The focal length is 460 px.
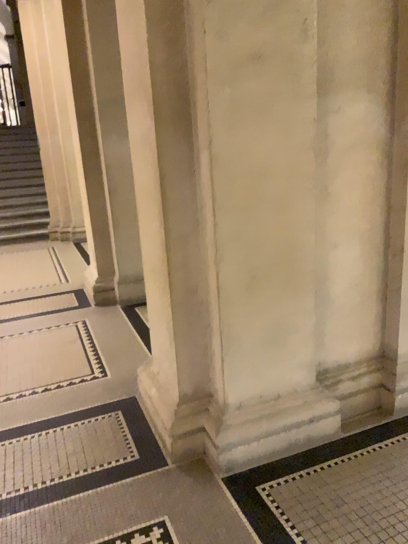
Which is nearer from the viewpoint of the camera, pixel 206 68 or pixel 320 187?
pixel 206 68

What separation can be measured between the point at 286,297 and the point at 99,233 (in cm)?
283

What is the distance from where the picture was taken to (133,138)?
7.03 ft

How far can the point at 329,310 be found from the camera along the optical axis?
8.05 ft

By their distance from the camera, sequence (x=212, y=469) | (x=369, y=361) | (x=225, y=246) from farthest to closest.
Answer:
1. (x=369, y=361)
2. (x=212, y=469)
3. (x=225, y=246)

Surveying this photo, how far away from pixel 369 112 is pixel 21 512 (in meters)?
2.49

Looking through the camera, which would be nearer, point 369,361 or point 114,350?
point 369,361

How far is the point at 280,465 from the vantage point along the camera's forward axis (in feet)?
7.28

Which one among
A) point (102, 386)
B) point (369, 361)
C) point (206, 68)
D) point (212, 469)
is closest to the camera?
point (206, 68)

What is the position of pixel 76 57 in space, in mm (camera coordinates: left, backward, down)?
(1157, -4168, -1906)

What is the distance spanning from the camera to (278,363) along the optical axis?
230 cm

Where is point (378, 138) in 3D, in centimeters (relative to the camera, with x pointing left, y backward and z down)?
(-89, -232, -65)

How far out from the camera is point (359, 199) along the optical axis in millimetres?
2363

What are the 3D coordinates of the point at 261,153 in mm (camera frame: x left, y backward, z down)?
(-255, -1995, -494)

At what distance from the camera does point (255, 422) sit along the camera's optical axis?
88.3 inches

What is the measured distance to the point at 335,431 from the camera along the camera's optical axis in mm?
2436

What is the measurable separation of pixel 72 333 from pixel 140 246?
1.83m

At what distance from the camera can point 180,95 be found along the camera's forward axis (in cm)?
200

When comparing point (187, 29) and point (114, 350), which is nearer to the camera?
point (187, 29)

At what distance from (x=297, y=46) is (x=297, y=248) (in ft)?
2.90

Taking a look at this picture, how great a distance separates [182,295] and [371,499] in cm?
122

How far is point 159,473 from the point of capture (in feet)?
7.27

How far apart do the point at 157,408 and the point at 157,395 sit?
75 millimetres
